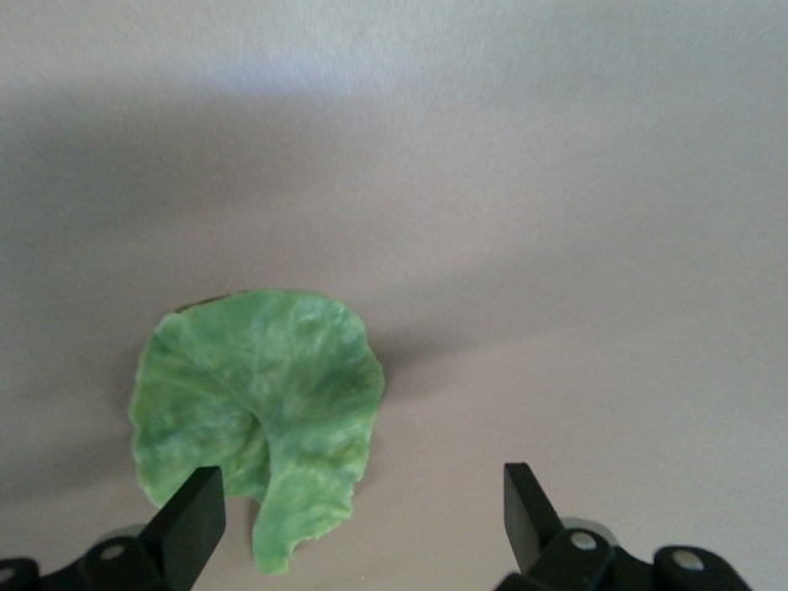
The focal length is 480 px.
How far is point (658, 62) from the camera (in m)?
0.197
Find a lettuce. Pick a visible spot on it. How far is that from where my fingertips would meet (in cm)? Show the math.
Where the fingertips would meet: at (365, 470), depth ≈ 16.4 cm
Lettuce: at (261, 382), depth ≈ 20.8 cm
Ahead = object depth - fingertip depth = 20.8 - 16.4 = 4.4 cm
Right of the fingertips ≈ -4.8 cm
Down from the fingertips ≈ -2.3 cm
Total distance = √(ahead² + right² + down²) = √(4.4² + (-4.8)² + (-2.3)²) = 6.9 cm
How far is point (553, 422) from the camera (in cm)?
26.4
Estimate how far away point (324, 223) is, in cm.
19.2
